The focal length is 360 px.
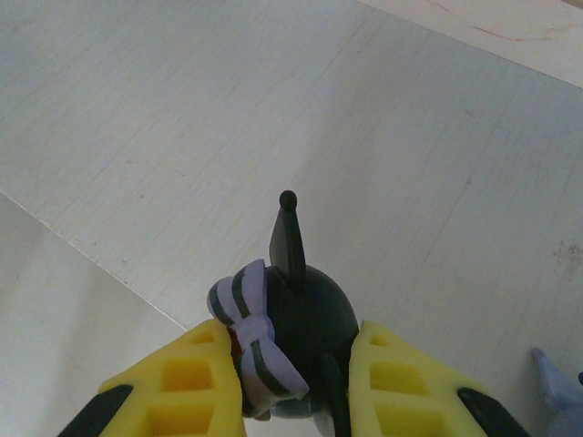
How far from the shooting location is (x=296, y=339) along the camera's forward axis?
0.246ft

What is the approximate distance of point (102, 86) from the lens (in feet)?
0.629

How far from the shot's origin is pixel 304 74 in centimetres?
19.0

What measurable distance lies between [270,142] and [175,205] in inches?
2.11

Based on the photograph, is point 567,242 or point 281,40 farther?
point 281,40

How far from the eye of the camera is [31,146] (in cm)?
17.9

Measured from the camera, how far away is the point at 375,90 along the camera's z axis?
0.183 metres

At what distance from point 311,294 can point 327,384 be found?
2.0 cm

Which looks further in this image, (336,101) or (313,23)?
(313,23)

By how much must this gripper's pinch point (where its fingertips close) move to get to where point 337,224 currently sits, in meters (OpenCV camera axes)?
(0.019, -0.031, 0.062)

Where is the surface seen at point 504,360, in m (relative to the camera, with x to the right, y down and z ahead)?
(0.080, 0.053, 0.132)

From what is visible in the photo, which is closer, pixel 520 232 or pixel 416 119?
pixel 520 232

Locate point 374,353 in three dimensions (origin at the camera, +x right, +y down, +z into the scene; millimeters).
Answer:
(18, 29, 75)

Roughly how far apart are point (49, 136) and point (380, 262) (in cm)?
17.4

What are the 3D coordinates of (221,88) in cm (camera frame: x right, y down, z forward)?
(-3.6, -6.8, 18.8)

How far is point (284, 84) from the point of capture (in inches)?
7.38

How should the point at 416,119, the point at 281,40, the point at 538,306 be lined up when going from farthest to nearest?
the point at 281,40, the point at 416,119, the point at 538,306

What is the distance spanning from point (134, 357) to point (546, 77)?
265mm

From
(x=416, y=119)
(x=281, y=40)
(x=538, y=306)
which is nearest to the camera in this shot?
(x=538, y=306)

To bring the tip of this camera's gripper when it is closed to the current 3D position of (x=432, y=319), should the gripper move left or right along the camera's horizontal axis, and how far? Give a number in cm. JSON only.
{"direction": "right", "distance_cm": 5.4}

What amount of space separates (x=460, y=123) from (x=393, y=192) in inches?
2.04

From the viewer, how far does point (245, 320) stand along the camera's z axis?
0.245 ft

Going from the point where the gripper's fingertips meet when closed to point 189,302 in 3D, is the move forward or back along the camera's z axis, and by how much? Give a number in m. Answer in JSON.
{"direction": "forward", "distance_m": 0.052}

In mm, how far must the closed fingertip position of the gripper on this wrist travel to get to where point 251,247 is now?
66

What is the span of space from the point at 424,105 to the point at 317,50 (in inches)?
2.58

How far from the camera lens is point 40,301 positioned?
0.701ft

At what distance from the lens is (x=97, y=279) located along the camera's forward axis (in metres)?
0.217
